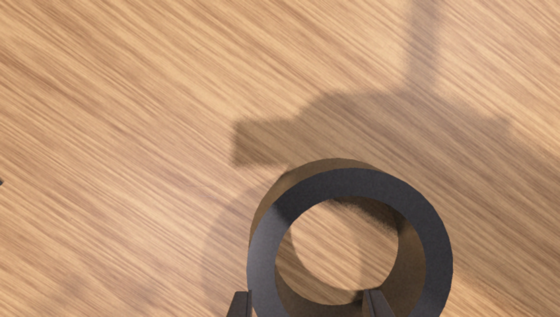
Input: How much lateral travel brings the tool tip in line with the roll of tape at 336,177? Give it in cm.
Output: right: 2.1 cm
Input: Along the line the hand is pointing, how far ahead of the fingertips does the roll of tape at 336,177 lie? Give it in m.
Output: 0.099 m
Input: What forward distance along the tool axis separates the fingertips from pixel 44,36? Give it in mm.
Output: 168 mm
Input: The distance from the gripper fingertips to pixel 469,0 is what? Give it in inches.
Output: 8.5 in
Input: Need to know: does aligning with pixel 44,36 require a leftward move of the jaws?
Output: yes
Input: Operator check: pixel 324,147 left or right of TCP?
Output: right
